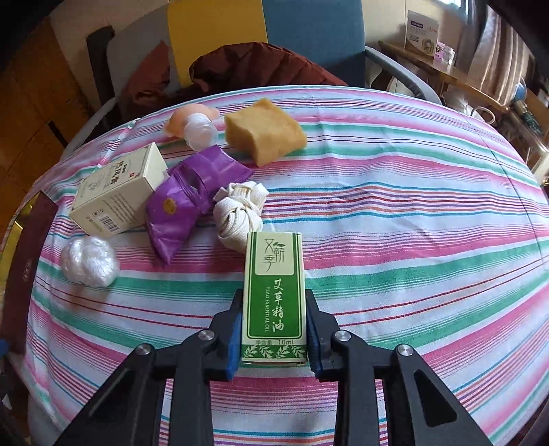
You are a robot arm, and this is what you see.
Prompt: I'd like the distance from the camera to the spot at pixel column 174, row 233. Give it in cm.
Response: About 14.2 cm from the camera.

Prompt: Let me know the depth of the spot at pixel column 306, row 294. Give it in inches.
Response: 4.3 in.

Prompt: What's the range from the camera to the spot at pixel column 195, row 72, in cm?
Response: About 37.3 cm from the camera.

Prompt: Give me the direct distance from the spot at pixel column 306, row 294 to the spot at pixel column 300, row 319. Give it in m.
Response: 0.019 m or so.

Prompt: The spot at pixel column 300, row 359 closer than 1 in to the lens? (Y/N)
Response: N

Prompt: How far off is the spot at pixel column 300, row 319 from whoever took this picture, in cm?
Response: Estimated at 9.3 cm.

